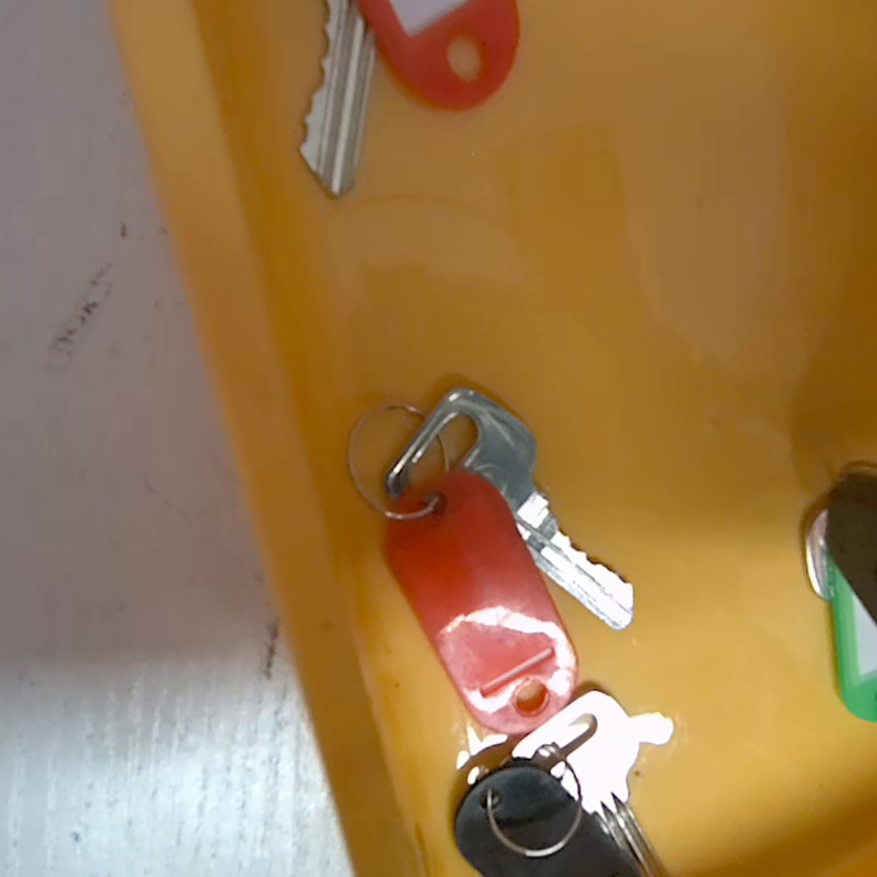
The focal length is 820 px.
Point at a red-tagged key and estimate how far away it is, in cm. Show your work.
Position in the image: (465, 571)
Endpoints: (428, 634), (539, 573)
Size in the image = √((539 − 428)² + (634 − 573)²) = 127 px
True size ≈ 2.1 cm
Distance = focal length × true size / size in the image = 820 × 2.1 / 127 = 13.6 cm
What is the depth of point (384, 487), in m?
0.14
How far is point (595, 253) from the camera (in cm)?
14.1
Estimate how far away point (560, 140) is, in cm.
13.5
